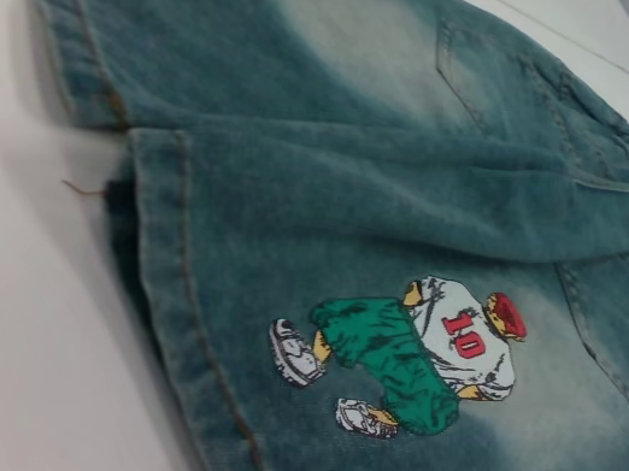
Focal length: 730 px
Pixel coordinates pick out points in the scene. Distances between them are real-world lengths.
[request] How distant is point x=358, y=163 from point x=425, y=453? Reply in plain English.
[reply] A straight line from point x=425, y=453 to point x=358, y=163 would be 11.1 cm long.
[request] Tell me the distance from the viewpoint to point x=425, y=453. Reply in plain English.
[reply] From the lens, point x=425, y=453 is about 25.3 cm away.
[request] Which is more close to camera, point x=137, y=189 or point x=358, y=163? Reply in plain English.
[reply] For point x=137, y=189 versus point x=358, y=163, closer to the camera is point x=137, y=189.
[request] What's the camera depth reading for point x=229, y=75? Reply in plain English.
[reply] The z-distance from the camera to point x=229, y=75 is 30.3 cm.
[request] distance camera point x=137, y=434
Reply in plain English.
[reply] Point x=137, y=434 is at a depth of 19.2 cm.
[request] Looking at this photo, what's the depth of point x=271, y=351? Reply in plain English.
[reply] The scene depth at point x=271, y=351 is 23.1 cm.
[request] How far does the camera sit from point x=37, y=230? Reply in plain English.
[reply] In this image, the depth of point x=37, y=230 is roughly 20.6 cm.
